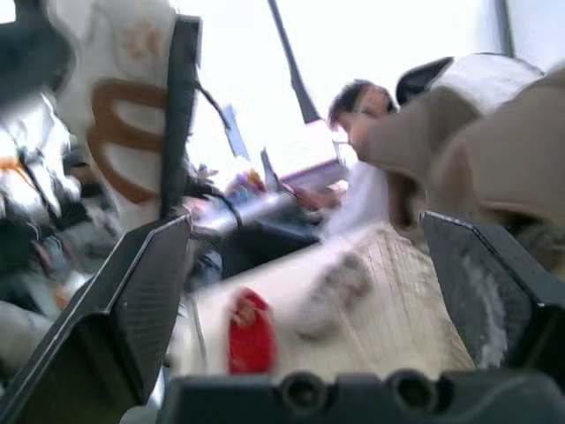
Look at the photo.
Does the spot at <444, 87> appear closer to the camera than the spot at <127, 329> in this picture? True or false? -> False.
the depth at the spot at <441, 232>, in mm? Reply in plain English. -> The distance between the lens and the spot at <441, 232> is 94 mm.
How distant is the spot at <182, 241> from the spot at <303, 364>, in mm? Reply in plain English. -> A straight line from the spot at <303, 364> to the spot at <182, 241> would be 413 mm long.
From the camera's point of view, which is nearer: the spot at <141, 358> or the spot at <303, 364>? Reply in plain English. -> In this photo, of the spot at <141, 358> and the spot at <303, 364>, the one closer to the camera is the spot at <141, 358>.
